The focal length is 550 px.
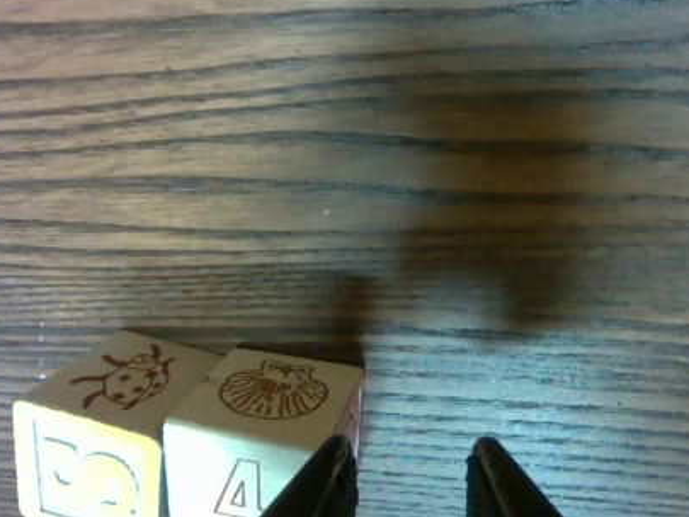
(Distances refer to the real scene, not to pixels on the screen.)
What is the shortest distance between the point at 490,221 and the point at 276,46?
52 mm

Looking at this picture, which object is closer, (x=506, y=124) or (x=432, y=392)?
(x=506, y=124)

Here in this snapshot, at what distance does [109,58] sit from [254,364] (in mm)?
68

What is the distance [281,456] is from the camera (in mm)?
97

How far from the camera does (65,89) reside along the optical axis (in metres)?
0.119

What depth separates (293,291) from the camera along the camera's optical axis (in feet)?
0.393

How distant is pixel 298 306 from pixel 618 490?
0.265 feet

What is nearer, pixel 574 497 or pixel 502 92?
pixel 502 92

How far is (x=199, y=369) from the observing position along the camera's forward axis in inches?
4.85

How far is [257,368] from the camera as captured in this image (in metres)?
0.119

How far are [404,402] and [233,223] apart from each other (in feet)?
0.175

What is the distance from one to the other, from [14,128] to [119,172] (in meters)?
0.025

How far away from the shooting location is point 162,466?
0.343 ft

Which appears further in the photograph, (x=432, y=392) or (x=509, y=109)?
(x=432, y=392)

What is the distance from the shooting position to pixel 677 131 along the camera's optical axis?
90mm

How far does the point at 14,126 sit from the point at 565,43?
0.113 metres

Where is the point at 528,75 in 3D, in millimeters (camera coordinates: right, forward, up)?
(32, 94, 32)

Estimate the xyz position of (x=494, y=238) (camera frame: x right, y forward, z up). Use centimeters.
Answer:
(2.9, 10.5, 0.4)

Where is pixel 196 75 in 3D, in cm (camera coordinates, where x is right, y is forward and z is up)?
(-2.8, 11.1, 3.5)

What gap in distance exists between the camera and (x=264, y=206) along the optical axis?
0.116 m

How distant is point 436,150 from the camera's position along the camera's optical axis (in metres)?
0.103
